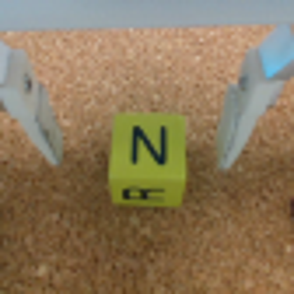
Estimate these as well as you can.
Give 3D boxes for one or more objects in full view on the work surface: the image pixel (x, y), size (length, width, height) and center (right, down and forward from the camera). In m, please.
green letter cube: [148, 148]; [0.035, 0.035, 0.035]; [0.000, 0.008, 0.182] m

